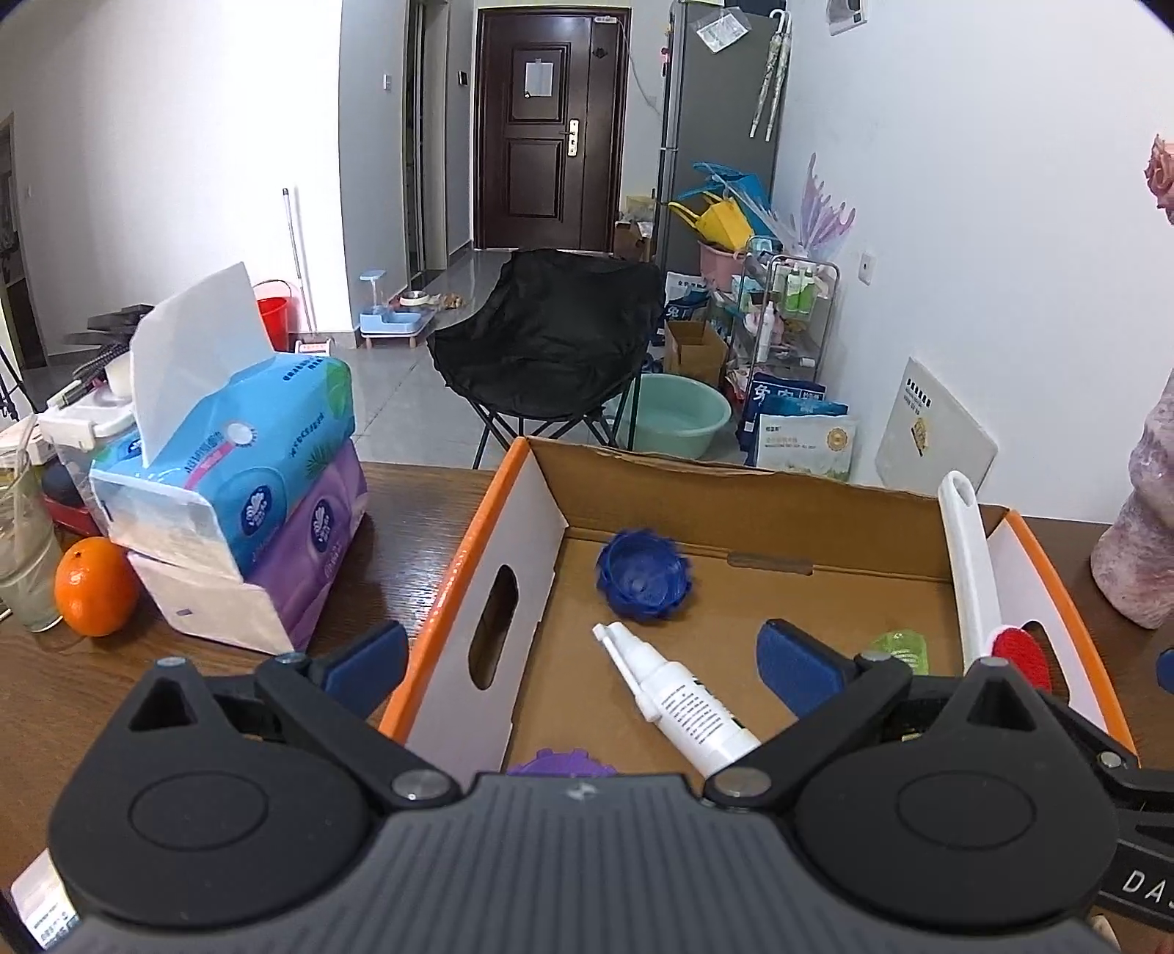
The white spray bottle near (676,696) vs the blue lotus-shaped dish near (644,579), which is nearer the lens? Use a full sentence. Checking the white spray bottle near (676,696) against the blue lotus-shaped dish near (644,579), the one with less depth is the white spray bottle.
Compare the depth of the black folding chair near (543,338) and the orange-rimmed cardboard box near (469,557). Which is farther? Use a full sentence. Depth comparison of the black folding chair near (543,338) and the orange-rimmed cardboard box near (469,557): the farther is the black folding chair.
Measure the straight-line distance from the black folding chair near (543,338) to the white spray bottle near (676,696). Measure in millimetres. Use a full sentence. Measured in 3D, the distance from the black folding chair near (543,338) to the white spray bottle near (676,696) is 1363 millimetres.
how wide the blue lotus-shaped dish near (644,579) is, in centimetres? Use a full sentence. The real width of the blue lotus-shaped dish near (644,579) is roughly 5.2 centimetres.
